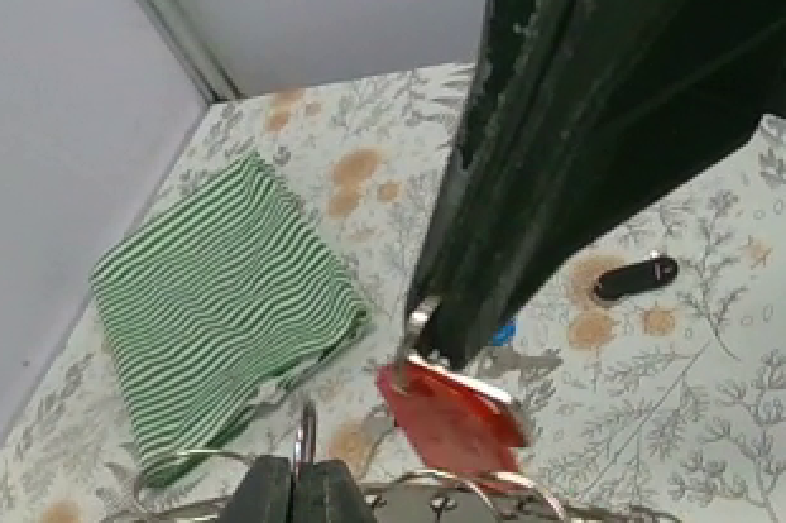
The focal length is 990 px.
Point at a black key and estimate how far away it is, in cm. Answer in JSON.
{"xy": [635, 276], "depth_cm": 57.9}
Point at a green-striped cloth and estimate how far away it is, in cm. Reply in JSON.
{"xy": [218, 309], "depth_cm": 74.8}
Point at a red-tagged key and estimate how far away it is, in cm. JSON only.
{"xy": [451, 413], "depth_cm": 15.6}
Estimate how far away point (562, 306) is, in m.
0.597
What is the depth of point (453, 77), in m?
0.809
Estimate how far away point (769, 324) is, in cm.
51.9
